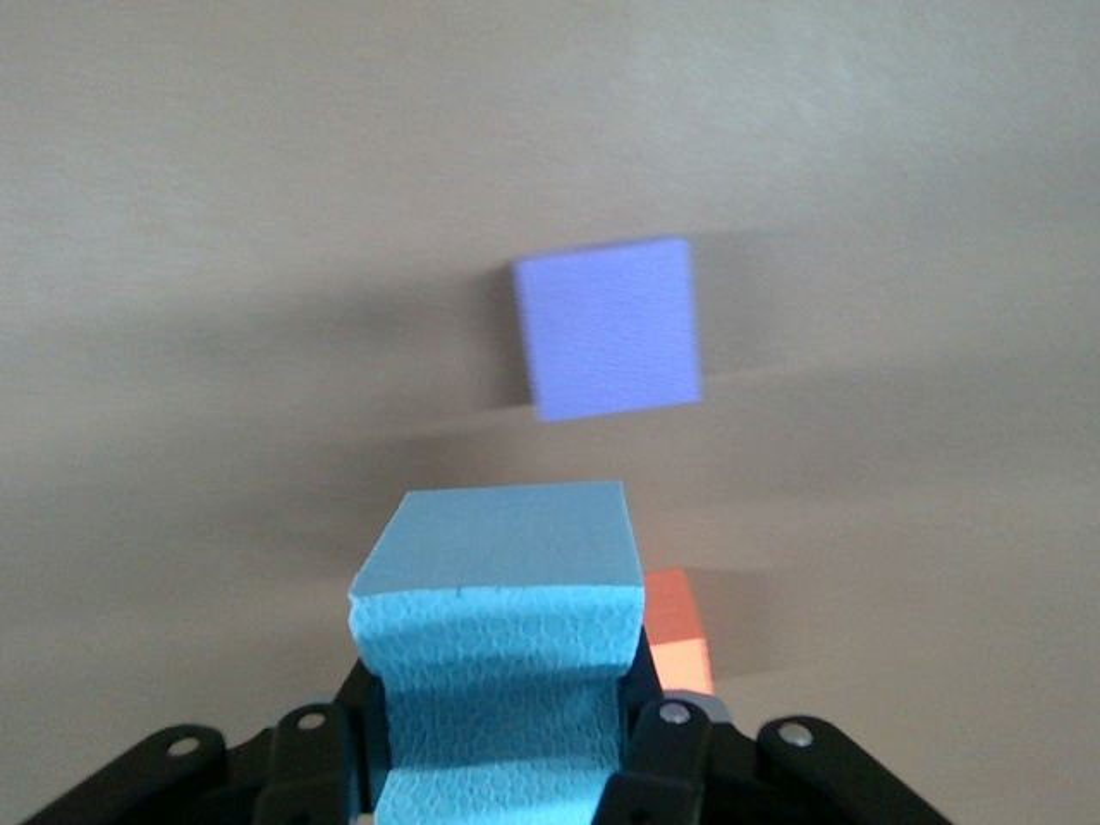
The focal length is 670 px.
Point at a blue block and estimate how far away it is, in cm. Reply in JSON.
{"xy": [609, 310], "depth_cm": 23.6}
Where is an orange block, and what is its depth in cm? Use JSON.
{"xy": [674, 628], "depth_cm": 29.8}
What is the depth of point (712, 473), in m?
0.32
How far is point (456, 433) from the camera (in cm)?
31.7
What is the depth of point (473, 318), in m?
0.30
